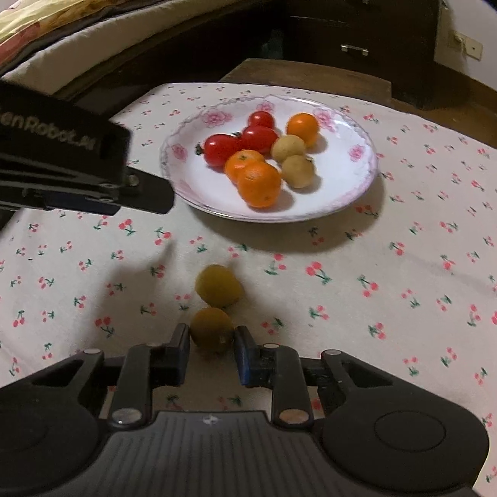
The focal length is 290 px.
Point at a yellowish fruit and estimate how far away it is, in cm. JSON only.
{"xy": [216, 285], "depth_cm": 17.4}
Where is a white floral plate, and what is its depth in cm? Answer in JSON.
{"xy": [344, 156], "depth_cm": 22.2}
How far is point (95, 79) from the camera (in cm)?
33.4
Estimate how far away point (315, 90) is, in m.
0.34
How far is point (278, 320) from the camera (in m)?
0.17
